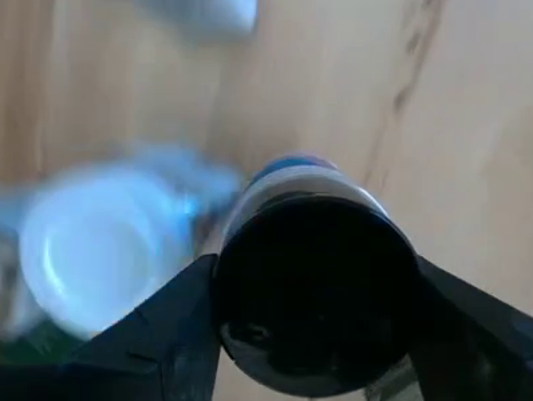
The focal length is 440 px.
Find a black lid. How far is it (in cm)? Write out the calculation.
Position in the image: (318, 271)
Opposite edges: (299, 394), (327, 196)
Size in the image = √((327 - 299)² + (394 - 196)²) = 200 px
Real size ≈ 4.3 cm
Distance from the camera = focal length × real size / size in the image = 440 × 4.3 / 200 = 9.5 cm
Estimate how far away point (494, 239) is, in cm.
21.2
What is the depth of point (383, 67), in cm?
20.6
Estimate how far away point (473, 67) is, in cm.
20.2
